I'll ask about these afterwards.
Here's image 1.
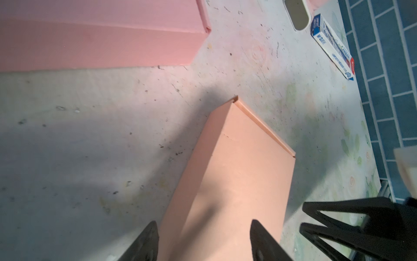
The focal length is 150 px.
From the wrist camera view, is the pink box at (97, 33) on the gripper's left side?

Yes.

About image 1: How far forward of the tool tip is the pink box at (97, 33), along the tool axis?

About 1.9 in.

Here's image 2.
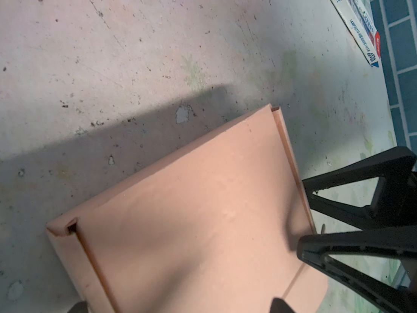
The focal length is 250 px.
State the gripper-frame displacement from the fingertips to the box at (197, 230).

0.4 in right, 0.3 in up and 1.3 in forward.

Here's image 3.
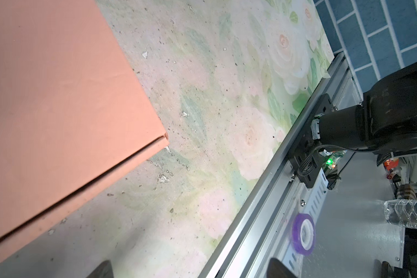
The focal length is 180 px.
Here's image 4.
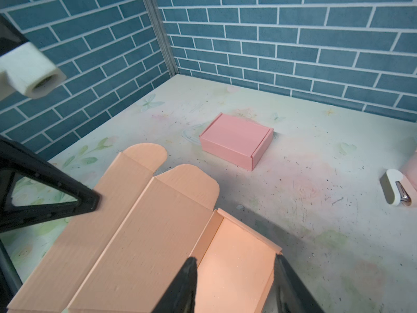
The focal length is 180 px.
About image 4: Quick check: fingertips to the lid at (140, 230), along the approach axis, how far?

About 3.4 in.

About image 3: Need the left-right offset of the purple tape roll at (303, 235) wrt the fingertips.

6.9 in right.

